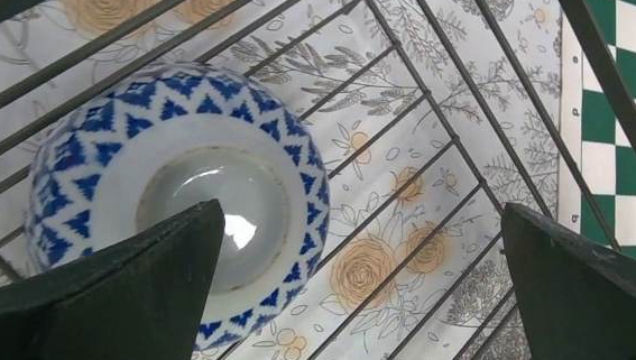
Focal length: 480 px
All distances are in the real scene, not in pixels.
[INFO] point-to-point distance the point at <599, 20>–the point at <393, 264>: 0.240 meters
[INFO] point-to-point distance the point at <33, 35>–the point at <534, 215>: 0.206 meters
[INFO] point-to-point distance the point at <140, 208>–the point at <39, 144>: 0.089 meters
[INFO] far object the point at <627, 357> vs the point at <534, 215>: The point at <534, 215>
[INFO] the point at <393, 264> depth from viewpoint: 0.270 meters
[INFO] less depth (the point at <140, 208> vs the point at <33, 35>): The point at <140, 208>
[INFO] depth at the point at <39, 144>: 0.209 meters
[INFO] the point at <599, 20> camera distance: 0.329 meters
